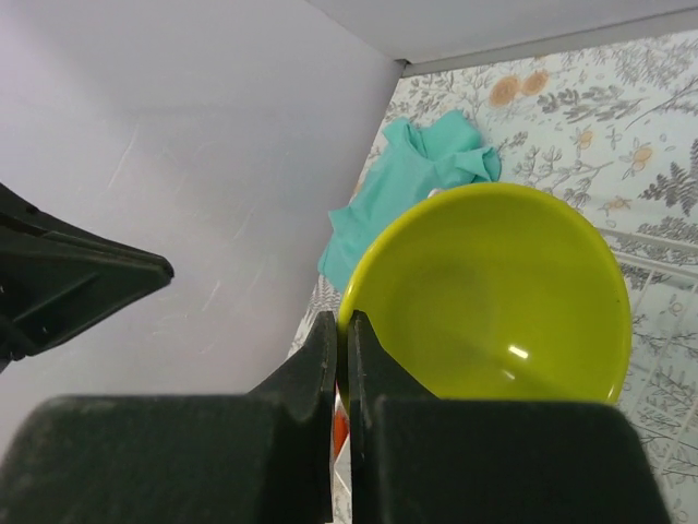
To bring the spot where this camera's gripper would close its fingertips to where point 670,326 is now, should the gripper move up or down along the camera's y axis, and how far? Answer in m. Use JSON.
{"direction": "down", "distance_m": 0.024}

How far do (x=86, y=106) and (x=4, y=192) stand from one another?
39.2 centimetres

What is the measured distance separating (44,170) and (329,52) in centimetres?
43.9

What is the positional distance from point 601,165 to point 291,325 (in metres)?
0.551

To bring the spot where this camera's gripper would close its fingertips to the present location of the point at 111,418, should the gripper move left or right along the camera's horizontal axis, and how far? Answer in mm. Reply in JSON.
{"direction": "left", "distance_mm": 17}

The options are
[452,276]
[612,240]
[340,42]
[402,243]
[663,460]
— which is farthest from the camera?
[340,42]

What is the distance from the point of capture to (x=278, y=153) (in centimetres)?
67.7

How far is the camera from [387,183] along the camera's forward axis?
1.908 feet

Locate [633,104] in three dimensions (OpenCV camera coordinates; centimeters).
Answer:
(24.7, -14.1, 36.8)

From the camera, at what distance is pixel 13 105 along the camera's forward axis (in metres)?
0.509

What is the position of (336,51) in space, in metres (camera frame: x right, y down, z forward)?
(-0.021, -0.342, 0.678)

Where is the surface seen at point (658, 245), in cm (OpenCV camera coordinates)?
(23.4, -1.6, 32.2)

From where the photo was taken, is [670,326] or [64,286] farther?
[670,326]

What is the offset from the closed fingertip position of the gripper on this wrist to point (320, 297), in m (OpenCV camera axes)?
(-0.046, 0.030, 0.546)

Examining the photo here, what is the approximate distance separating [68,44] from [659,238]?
0.661 metres

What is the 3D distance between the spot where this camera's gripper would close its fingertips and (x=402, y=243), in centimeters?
3.5

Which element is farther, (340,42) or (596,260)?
(340,42)

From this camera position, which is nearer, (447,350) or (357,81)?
(447,350)

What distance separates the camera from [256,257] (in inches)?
27.81

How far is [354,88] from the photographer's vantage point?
2.330 feet

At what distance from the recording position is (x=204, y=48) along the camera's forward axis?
59.0 cm

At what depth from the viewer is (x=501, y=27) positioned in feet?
1.650

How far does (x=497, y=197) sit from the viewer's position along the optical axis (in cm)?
15.1

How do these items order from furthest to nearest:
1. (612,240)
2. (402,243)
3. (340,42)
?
(340,42), (612,240), (402,243)

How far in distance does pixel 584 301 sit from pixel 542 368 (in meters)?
0.034

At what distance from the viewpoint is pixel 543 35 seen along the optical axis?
1.573 ft

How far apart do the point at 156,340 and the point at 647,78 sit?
691 millimetres
